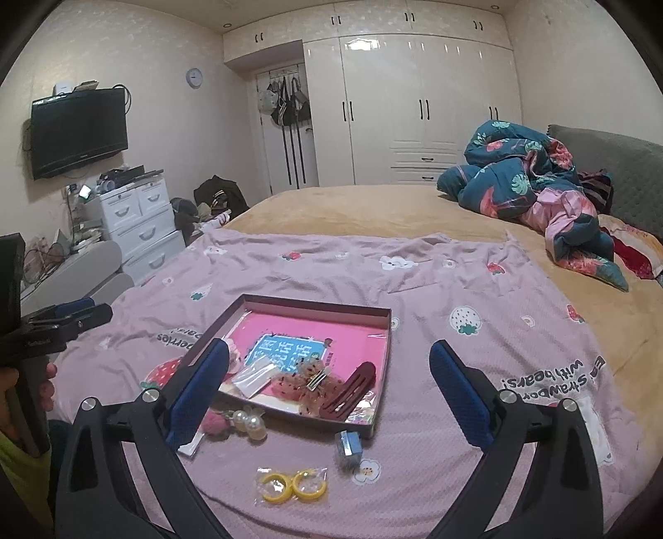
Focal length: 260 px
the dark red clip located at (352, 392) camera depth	12.4 inches.
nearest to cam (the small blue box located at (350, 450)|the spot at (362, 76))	The small blue box located at (350, 450).
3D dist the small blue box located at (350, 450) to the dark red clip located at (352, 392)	4.1 inches.
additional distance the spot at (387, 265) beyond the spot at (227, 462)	15.3 inches.
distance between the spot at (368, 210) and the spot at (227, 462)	42.4 inches.
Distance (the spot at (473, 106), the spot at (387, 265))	100.0 inches.
